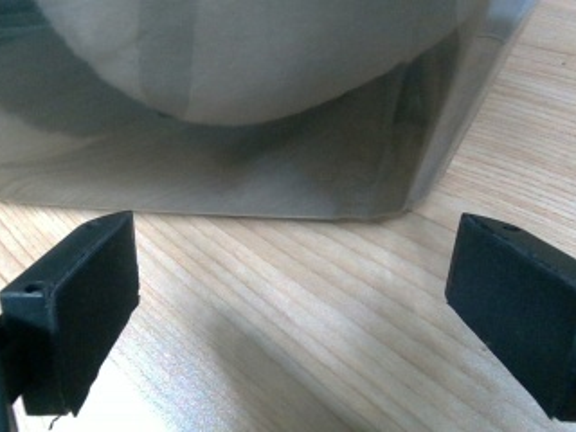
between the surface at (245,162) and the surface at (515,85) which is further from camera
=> The surface at (515,85)
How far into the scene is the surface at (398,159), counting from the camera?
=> 0.087 m
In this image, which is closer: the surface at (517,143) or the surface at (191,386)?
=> The surface at (191,386)
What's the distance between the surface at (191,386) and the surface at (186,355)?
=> 0.009 m
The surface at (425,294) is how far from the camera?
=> 0.119 m
